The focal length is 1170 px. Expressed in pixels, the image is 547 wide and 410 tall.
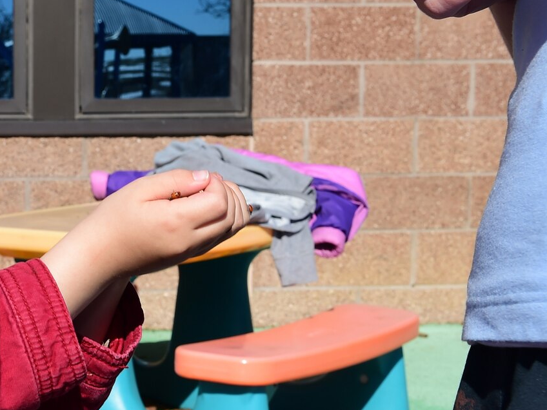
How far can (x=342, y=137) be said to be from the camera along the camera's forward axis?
6.13 meters

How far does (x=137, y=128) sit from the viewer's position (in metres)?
5.96

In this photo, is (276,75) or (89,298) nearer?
(89,298)

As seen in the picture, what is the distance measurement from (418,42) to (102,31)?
5.36 ft

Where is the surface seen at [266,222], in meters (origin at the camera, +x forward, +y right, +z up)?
(4.24, -0.03, -0.06)

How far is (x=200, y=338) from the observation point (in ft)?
15.3

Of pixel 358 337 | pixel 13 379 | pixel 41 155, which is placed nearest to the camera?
pixel 13 379

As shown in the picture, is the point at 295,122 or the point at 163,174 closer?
the point at 163,174

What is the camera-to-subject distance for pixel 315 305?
6138 mm

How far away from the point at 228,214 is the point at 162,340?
4553 millimetres

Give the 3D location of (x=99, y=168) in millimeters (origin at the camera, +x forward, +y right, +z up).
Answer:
(5874, -877, 186)

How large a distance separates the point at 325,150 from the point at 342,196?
1.44 meters

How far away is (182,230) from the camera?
1215mm

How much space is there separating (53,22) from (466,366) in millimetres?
4968

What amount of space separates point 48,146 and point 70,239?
473cm

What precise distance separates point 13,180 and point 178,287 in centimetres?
136

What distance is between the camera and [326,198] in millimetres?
4580

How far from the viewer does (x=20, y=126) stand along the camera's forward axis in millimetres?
5806

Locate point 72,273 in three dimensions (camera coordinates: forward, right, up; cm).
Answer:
(120, -21, -7)

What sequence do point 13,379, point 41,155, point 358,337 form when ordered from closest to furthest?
point 13,379, point 358,337, point 41,155

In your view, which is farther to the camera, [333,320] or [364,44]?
[364,44]

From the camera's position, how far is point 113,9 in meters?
6.01

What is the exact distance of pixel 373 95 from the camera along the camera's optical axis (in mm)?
6163
